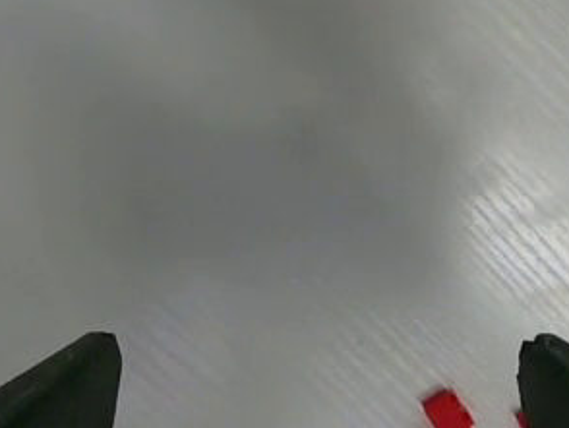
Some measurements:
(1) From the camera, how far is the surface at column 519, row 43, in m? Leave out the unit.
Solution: 0.224
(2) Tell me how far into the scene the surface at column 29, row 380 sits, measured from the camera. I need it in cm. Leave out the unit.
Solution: 11.8
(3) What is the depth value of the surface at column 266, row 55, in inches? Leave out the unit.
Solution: 9.1
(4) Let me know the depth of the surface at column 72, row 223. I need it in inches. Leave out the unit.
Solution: 9.7
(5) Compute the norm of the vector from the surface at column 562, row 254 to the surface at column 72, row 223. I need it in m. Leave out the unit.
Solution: 0.156
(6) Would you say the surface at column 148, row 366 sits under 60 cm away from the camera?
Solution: yes
